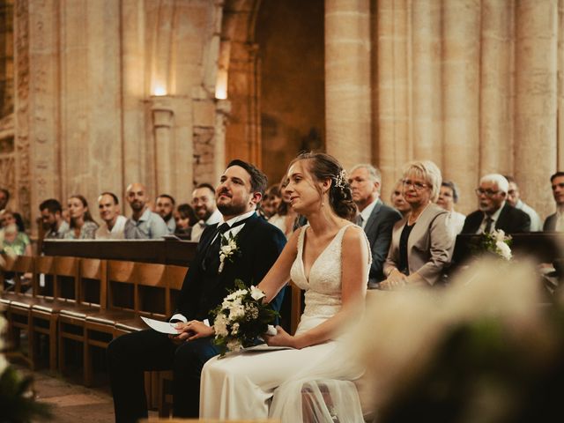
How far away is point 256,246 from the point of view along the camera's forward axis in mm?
4207

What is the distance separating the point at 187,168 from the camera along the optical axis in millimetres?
13633

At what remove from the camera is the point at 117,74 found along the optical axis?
43.5 feet

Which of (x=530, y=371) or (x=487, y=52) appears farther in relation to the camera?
(x=487, y=52)

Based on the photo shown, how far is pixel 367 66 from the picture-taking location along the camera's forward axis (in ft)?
33.4

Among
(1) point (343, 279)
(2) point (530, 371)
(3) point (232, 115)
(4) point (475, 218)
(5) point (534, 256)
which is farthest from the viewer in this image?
(3) point (232, 115)

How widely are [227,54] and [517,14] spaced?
275 inches

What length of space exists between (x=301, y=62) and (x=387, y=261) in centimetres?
1461

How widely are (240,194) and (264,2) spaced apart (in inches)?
612

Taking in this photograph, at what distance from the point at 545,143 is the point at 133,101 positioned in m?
6.64

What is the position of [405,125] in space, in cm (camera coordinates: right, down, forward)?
(149, -104, 1004)

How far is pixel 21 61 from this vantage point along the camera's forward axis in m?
14.1

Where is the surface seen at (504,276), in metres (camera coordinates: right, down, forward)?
(0.23, 0.07, 0.86)

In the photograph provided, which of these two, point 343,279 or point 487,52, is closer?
point 343,279

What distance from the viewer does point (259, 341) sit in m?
3.80

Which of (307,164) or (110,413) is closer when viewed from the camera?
(307,164)

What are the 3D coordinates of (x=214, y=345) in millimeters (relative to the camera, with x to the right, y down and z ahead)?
(-308, 614, 3803)

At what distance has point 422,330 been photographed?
2.88ft

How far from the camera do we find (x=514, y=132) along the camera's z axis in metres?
9.88

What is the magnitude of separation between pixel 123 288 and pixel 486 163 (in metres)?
4.68

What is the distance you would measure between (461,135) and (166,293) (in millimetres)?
5240

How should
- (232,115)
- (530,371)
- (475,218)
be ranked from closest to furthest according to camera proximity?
(530,371), (475,218), (232,115)

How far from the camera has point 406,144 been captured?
1005cm
